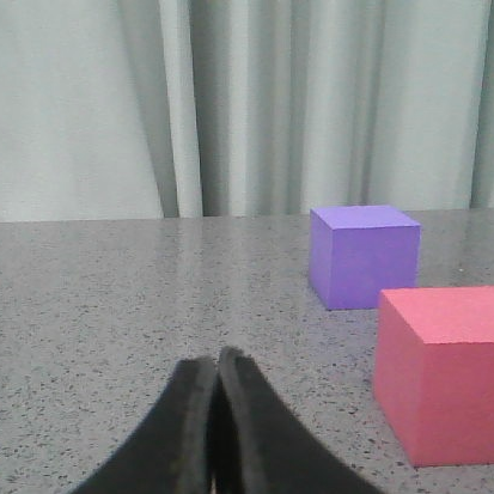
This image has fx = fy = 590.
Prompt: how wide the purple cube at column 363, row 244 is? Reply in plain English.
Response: Approximately 7.8 centimeters.

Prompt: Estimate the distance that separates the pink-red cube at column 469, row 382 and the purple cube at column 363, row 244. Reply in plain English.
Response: Roughly 16.6 centimeters in a straight line.

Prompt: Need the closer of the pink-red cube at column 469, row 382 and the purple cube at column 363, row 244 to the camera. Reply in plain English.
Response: The closer one is the pink-red cube.

